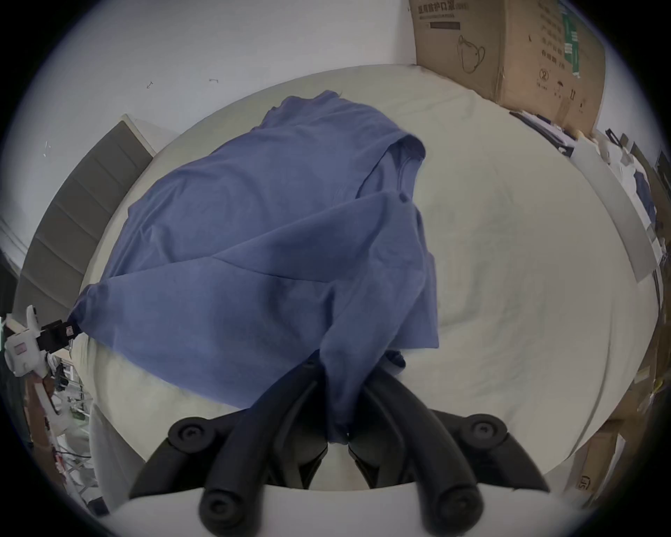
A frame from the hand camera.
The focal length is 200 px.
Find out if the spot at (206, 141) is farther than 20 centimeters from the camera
yep
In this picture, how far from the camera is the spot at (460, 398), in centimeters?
about 8.6 centimeters
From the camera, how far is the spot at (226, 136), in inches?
about 13.4 inches
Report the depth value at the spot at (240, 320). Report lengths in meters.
about 0.139 meters
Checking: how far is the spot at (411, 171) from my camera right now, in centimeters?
about 17.0 centimeters
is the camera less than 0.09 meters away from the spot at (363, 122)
nope
